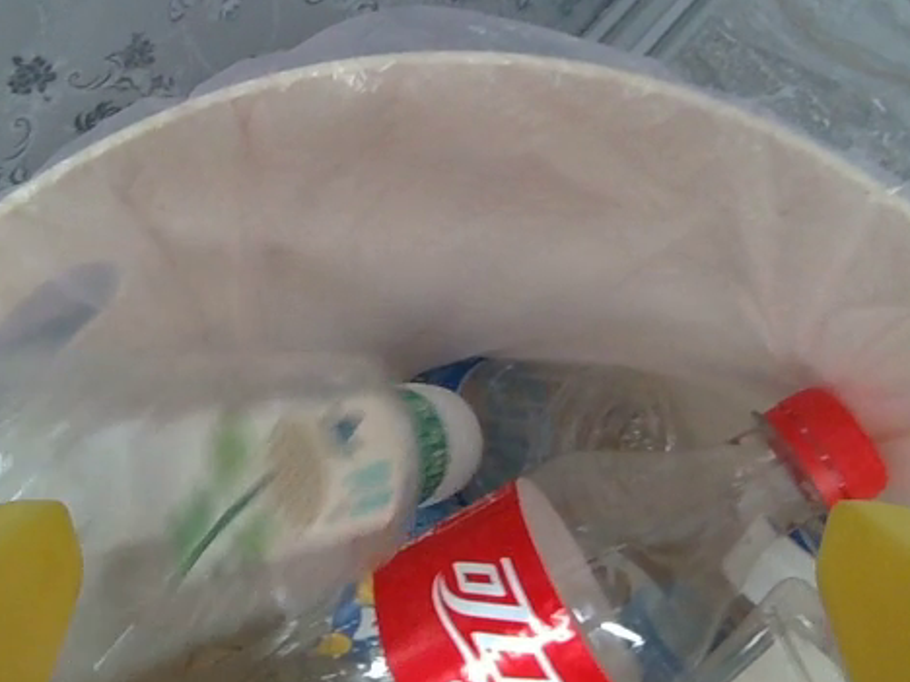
**Quick one: gripper-relative move to the bin at 387,82, all three components (cm)? Count left and down and forward as positive.**
(1.2, -3.6, 9.0)

